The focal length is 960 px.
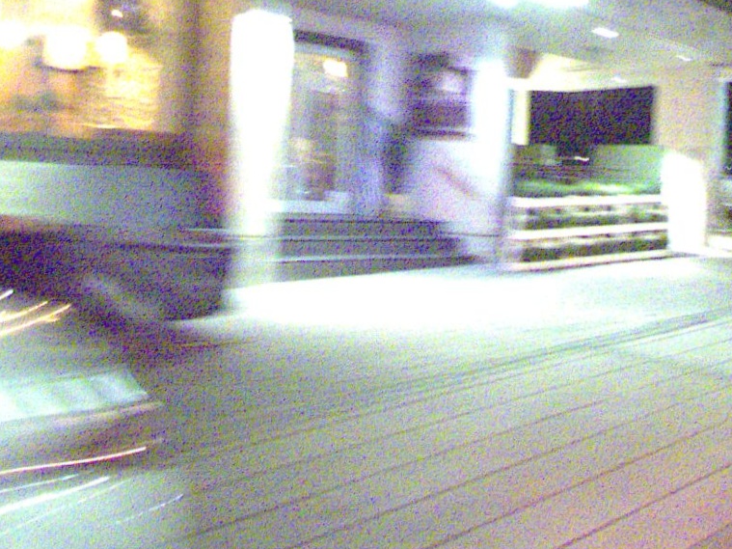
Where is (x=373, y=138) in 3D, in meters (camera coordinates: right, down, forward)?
(0.08, -1.64, 12.04)

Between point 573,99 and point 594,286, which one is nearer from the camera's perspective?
point 594,286

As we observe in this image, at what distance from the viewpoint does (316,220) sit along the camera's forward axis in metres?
10.3

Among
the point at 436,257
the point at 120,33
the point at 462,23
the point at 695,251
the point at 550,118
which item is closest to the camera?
the point at 120,33

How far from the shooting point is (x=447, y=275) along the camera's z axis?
10.1m

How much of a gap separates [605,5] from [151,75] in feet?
17.0

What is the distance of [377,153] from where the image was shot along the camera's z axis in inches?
479

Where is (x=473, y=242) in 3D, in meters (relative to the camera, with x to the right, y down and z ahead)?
(1.23, -0.38, 11.65)

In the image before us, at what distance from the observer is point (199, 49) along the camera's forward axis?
9.09 meters

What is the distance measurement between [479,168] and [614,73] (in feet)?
23.4

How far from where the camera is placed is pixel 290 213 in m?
10.1

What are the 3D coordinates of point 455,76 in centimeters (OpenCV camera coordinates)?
(107, -230, 1169)

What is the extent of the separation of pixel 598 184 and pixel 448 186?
1798 millimetres

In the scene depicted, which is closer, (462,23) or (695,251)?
(462,23)

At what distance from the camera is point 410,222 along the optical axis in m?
11.4

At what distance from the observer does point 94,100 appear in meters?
17.2

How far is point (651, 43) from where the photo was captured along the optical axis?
45.0ft

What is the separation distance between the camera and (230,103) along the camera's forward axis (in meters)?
8.82

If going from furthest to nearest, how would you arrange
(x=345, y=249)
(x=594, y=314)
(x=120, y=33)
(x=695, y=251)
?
(x=695, y=251) > (x=345, y=249) > (x=120, y=33) > (x=594, y=314)

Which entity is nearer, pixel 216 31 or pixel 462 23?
pixel 216 31

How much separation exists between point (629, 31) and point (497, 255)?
11.4 feet

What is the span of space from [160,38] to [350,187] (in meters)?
3.35

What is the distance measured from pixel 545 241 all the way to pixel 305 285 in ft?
12.1
